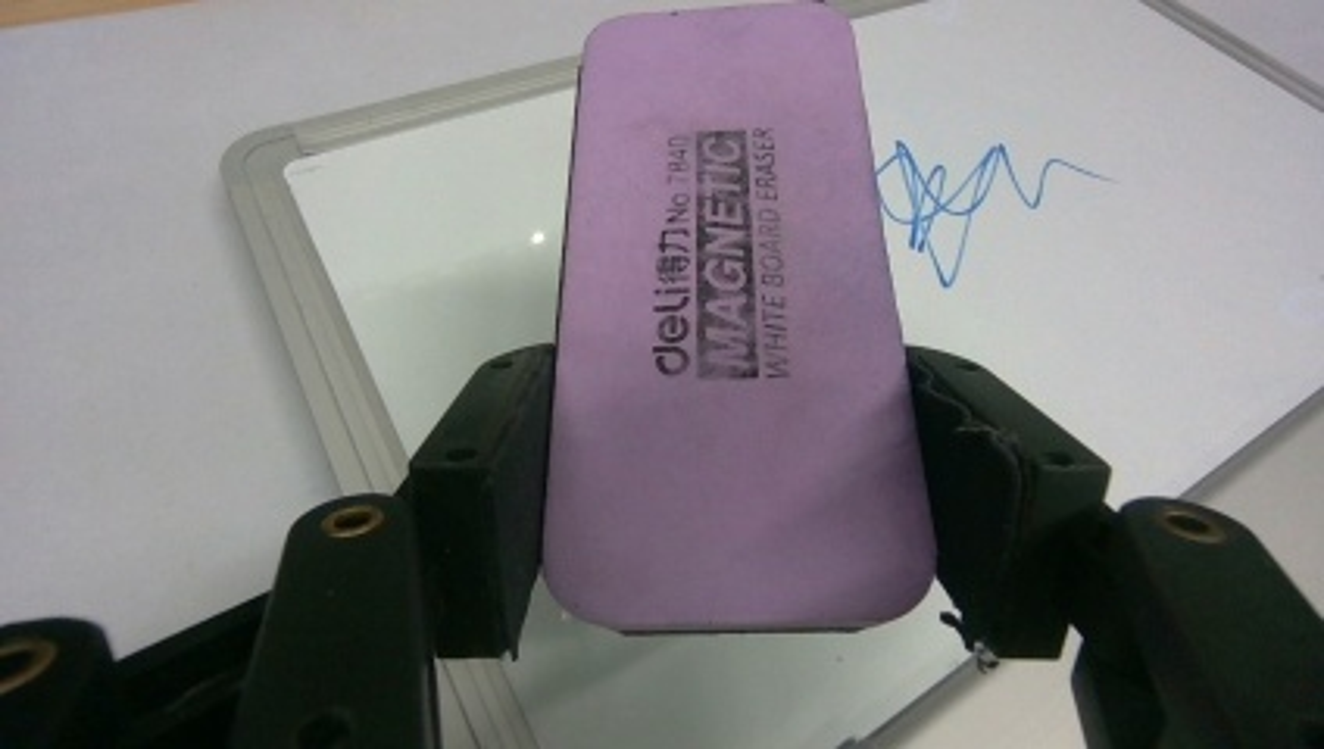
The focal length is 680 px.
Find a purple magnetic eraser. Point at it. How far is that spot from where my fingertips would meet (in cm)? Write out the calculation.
Where the fingertips would meet: pixel (720, 420), depth ~ 11.4 cm
Purple magnetic eraser: pixel (738, 504), depth ~ 9.0 cm
Forward = object depth - fingertip depth = 9.0 - 11.4 = -2.4 cm
Right of the fingertips ~ 0.1 cm
Down from the fingertips ~ 1.0 cm
Distance = sqrt(forward**2 + right**2 + down**2) = sqrt((-2.4)**2 + 0.1**2 + 1.0**2) = 2.6 cm
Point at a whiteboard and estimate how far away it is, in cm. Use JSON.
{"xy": [1119, 279], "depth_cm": 23.8}
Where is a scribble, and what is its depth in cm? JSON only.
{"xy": [944, 204], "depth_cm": 25.0}
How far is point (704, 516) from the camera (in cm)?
9.0
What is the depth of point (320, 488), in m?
0.171
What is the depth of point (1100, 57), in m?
0.322
